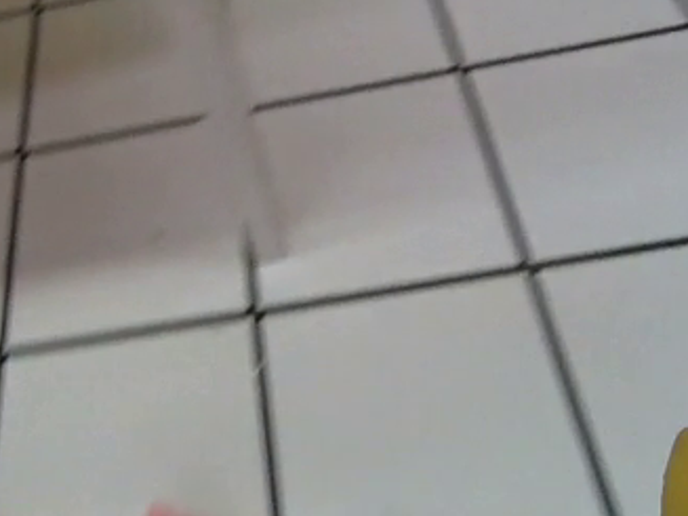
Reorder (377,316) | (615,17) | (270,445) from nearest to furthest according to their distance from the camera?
(270,445) → (377,316) → (615,17)

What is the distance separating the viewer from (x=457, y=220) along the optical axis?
32.4 centimetres

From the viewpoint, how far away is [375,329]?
303 millimetres

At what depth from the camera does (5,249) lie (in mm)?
335

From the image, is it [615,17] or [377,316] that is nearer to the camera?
[377,316]

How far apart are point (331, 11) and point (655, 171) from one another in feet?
0.53

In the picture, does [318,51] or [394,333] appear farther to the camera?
[318,51]

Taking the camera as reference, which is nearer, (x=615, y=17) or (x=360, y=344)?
(x=360, y=344)

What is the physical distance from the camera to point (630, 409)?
0.28m

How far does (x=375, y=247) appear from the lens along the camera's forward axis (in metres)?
0.32

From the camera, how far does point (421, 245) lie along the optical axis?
320 millimetres

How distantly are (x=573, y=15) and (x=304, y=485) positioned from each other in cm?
23.4

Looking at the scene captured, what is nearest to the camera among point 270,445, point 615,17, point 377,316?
point 270,445

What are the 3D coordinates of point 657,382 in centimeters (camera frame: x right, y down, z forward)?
(9.9, 3.9, 28.6)

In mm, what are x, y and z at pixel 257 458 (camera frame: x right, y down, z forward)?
(-29, 66, 282)

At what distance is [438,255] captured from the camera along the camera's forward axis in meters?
0.32

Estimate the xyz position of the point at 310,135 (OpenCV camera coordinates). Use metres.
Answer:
(-0.014, -0.052, 0.352)

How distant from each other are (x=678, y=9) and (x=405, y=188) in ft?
0.49

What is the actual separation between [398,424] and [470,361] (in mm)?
33

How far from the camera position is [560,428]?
28.1 centimetres

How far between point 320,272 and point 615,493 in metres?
0.12

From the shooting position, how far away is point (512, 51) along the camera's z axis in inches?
14.37

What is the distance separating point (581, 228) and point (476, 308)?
5.1 centimetres
